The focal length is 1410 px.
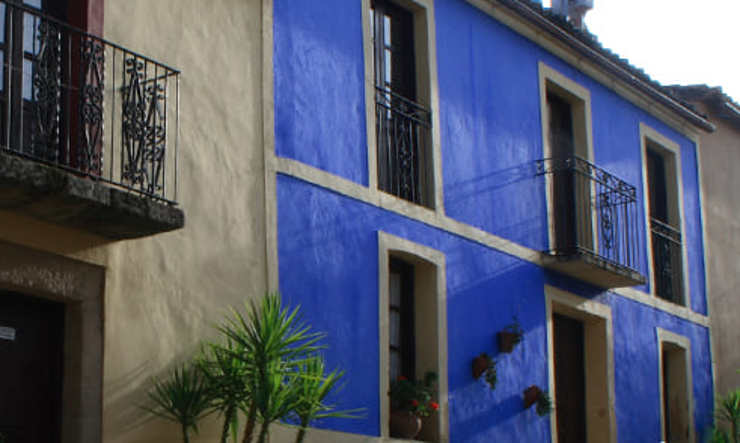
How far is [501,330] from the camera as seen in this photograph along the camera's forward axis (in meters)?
14.7

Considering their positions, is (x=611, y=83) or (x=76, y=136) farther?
(x=611, y=83)

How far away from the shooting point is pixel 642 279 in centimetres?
1709

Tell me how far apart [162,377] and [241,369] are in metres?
0.65

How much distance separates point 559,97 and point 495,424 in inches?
187

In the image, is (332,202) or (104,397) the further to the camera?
(332,202)

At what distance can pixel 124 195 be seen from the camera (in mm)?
9448

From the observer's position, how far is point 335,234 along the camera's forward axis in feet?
40.9

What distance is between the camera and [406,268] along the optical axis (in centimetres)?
1388

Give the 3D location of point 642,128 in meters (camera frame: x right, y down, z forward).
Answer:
(3.48, -1.17, 19.05)

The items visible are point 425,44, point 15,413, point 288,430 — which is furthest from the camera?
point 425,44

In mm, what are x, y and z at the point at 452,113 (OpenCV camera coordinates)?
(816, -1081, 14655)

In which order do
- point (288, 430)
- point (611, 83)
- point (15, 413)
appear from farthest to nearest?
point (611, 83), point (288, 430), point (15, 413)

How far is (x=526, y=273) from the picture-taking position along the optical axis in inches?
611

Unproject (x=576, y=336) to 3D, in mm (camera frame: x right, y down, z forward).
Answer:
(2402, 1370, 17031)

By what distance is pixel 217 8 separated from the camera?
11.7 m

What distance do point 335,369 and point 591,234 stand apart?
5.61 metres

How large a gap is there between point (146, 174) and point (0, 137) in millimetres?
1161

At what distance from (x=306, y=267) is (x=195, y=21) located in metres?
2.26

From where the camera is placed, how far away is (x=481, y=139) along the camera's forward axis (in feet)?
49.5

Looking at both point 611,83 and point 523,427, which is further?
point 611,83

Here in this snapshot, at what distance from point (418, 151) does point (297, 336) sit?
4187mm

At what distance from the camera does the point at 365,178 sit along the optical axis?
513 inches
